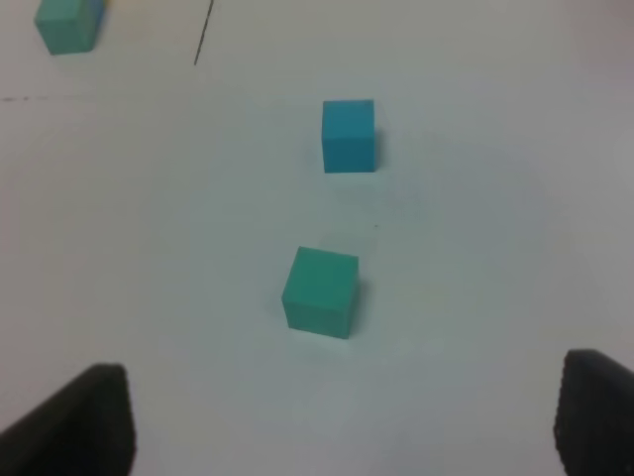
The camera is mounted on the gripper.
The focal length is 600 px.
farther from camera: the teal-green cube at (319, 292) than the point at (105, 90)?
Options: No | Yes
No
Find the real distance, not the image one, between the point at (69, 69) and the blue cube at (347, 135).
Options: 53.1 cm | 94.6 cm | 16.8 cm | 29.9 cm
29.9 cm
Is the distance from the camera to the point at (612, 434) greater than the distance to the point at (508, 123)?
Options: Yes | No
No
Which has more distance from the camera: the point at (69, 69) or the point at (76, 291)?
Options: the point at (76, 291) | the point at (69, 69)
the point at (69, 69)
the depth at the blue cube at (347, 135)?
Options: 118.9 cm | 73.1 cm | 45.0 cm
45.0 cm
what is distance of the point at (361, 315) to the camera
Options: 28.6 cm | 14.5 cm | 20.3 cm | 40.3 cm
40.3 cm
